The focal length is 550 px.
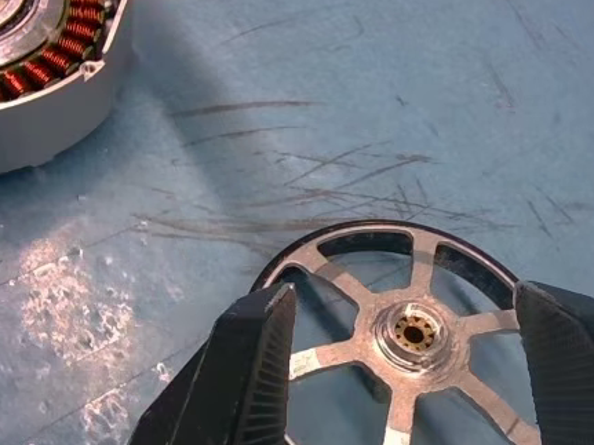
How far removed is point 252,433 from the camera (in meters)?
0.07

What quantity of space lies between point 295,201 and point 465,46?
4.61 inches

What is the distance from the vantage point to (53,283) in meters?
0.15

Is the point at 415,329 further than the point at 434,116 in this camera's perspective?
No

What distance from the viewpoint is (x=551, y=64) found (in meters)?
0.24

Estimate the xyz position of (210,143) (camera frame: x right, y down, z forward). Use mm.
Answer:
(-27, -25, 176)

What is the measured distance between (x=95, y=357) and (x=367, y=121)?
0.390ft

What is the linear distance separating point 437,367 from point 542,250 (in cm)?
7.8

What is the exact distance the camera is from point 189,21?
19.6cm

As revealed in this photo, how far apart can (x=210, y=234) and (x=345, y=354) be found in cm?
5.3

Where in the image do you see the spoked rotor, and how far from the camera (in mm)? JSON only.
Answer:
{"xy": [408, 369], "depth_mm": 143}

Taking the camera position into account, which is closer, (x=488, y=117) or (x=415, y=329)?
(x=415, y=329)

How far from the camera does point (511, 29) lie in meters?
0.25

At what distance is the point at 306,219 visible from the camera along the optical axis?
173mm

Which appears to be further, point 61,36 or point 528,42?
point 528,42

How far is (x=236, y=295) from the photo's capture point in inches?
6.14

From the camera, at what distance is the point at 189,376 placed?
0.07 metres

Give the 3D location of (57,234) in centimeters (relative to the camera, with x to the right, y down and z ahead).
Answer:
(-6.4, 0.3, 15.1)
